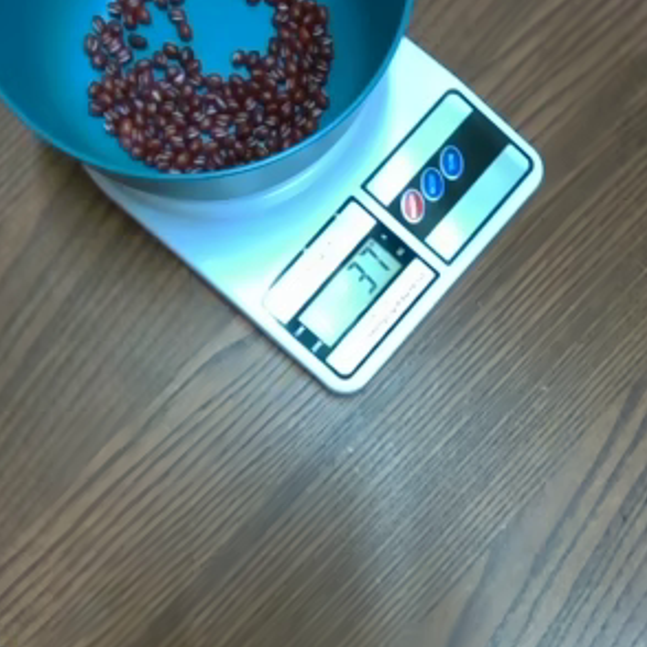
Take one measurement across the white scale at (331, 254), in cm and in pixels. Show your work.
True size ≈ 15.1 cm
Edge pixels: (218, 290), (425, 55)
Size in the image = sqrt((425 - 218)^2 + (290 - 55)^2) = 313 px
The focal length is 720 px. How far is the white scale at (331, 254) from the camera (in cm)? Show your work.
Distance from the camera = focal length * true size / size in the image = 720 * 15.1 / 313 = 34.7 cm
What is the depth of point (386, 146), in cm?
33.6
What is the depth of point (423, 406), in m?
0.343
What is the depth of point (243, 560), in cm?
33.2
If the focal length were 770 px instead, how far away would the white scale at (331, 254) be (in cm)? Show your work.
Distance from the camera = focal length * true size / size in the image = 770 * 15.1 / 313 = 37.1 cm
